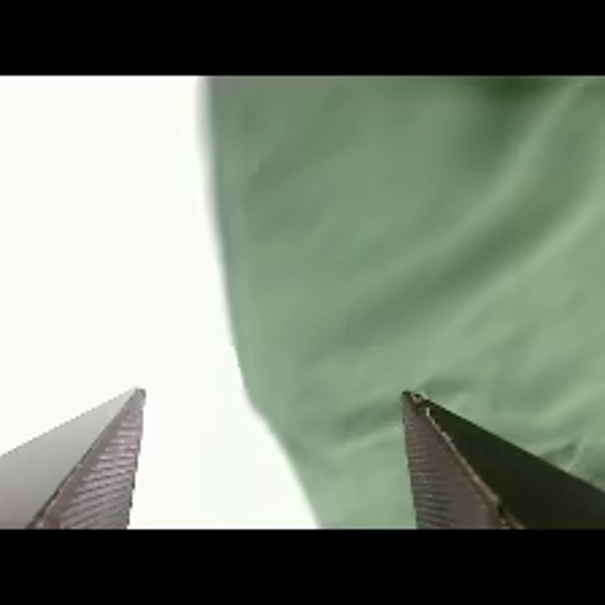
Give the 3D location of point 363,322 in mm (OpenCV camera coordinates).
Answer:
(31, 4, 250)

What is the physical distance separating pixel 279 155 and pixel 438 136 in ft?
0.193

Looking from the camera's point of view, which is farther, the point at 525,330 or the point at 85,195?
the point at 525,330

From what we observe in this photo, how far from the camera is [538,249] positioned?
26.4 cm

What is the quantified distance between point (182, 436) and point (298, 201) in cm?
10.1

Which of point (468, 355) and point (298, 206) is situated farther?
point (468, 355)

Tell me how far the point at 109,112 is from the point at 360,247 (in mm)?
98

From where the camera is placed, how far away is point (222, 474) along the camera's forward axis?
267mm

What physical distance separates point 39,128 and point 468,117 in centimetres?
13.9

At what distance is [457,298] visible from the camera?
0.261 m

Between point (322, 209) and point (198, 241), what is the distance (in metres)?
0.043

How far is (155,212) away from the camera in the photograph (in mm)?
197

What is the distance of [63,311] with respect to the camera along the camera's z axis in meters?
0.204

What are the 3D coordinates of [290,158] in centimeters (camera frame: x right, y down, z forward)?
(0.3, -4.9, 20.4)

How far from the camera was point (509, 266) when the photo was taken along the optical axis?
0.262 m

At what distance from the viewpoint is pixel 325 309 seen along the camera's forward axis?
0.240 metres

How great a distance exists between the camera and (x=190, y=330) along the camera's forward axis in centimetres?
22.4

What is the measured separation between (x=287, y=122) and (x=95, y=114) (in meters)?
0.056

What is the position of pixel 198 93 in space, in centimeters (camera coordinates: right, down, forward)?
(-2.4, -6.2, 18.3)

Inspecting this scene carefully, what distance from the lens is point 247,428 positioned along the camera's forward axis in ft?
0.846
